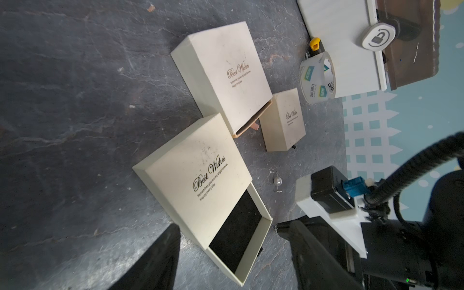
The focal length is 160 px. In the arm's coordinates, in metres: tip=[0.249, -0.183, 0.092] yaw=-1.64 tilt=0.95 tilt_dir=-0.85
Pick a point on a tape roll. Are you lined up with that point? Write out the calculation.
Tape roll: at (318, 83)
Spot straight below the gripper: (194, 216)
Offset right in the picture ≈ 0.294 m
Offset up in the picture ≈ 0.204 m
Picture right, in the arm's axes = (cos(yaw), sin(yaw)) = (cos(-1.64), sin(-1.64)) = (-0.069, -0.998)
Picture up, in the arm's axes = (-sin(yaw), cos(yaw)) = (0.998, -0.069)
Move = offset right * picture right + offset up * picture up = 0.294 * (-0.069, -0.998) + 0.204 * (0.998, -0.069) = (0.183, -0.307) m
Goal = tip + move = (0.249, -0.183) + (0.183, -0.307) = (0.432, -0.490) m
Length of the move = sqrt(0.183^2 + (-0.307)^2) = 0.357 m
Lined up (within 0.02 m)? 0.357 >= 0.02, so no
